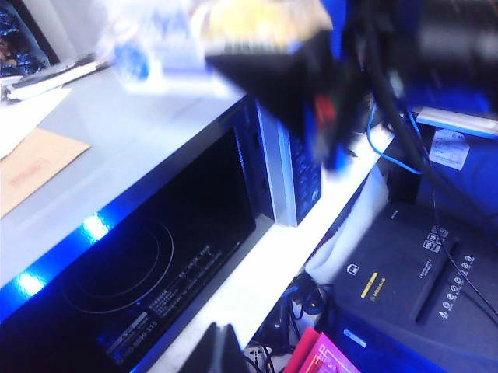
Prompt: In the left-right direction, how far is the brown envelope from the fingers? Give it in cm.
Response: Something like 19.2 cm left.

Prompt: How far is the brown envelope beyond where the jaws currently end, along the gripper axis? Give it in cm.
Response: 24.4 cm.

